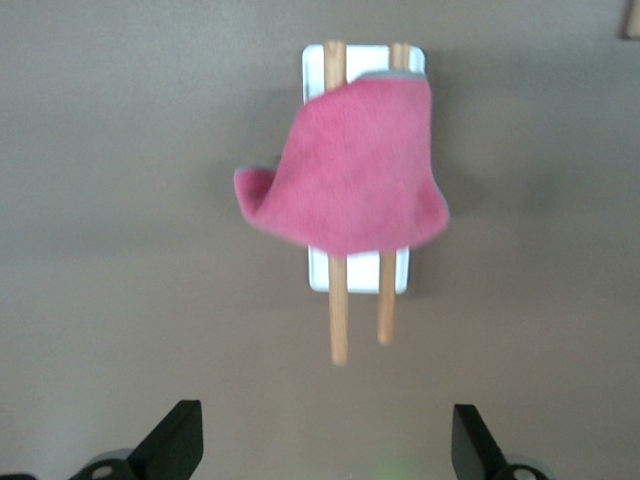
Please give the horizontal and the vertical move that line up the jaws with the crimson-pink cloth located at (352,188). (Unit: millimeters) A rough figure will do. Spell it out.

nine millimetres right / one hundred four millimetres up

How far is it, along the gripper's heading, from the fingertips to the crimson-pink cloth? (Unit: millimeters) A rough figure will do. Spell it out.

one hundred thirty-three millimetres

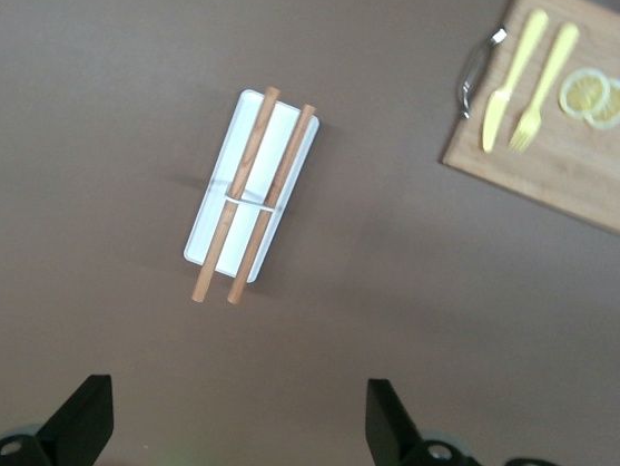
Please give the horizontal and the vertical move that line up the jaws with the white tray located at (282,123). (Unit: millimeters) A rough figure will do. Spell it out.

twenty-nine millimetres right / one hundred seventy-seven millimetres up

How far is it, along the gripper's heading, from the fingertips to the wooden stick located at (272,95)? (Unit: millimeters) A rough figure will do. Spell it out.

two hundred eighty-seven millimetres

